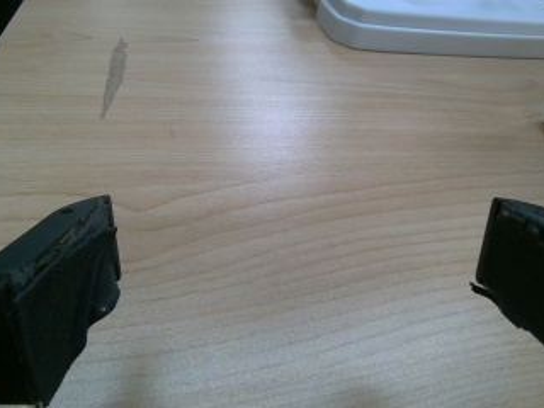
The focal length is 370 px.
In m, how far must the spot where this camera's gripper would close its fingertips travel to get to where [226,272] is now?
0.036

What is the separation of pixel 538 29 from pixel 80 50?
1.098 feet

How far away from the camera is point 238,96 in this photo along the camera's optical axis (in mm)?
209

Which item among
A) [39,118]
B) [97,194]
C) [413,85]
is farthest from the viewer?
[413,85]

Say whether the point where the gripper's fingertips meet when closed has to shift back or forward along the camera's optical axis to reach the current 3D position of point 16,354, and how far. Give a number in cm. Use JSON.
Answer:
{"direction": "back", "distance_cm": 5.9}

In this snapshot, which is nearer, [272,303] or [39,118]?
[272,303]

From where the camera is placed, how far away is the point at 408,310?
13.0 cm

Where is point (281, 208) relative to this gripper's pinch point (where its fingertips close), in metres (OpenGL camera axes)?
(-0.002, 0.000, -0.043)

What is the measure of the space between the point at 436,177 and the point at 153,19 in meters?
0.221

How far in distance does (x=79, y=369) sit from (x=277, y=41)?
0.788 ft

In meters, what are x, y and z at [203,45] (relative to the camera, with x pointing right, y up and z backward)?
(-0.047, 0.107, -0.247)

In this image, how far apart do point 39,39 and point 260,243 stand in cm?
20.0

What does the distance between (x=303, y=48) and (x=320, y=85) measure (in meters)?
0.051

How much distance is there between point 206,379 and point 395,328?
0.209 feet

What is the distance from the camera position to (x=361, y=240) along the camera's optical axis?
14.9 cm

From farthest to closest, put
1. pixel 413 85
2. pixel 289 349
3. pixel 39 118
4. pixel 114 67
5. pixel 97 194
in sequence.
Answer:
pixel 413 85
pixel 114 67
pixel 39 118
pixel 97 194
pixel 289 349

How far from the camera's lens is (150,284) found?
122 mm

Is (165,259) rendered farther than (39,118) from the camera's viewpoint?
No

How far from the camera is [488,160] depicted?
7.91 inches

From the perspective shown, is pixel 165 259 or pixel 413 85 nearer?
pixel 165 259

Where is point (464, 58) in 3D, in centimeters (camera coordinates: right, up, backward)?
(15.1, 11.4, -29.1)

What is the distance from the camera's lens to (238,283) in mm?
128

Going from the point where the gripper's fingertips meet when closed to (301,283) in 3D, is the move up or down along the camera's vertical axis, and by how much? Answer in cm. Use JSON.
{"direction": "down", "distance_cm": 2.6}

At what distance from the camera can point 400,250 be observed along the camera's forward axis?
0.488 ft

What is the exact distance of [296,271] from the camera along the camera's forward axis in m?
0.135

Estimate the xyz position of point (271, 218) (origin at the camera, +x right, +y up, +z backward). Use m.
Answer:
(0.000, -0.006, -0.150)

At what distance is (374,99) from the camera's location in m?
0.228
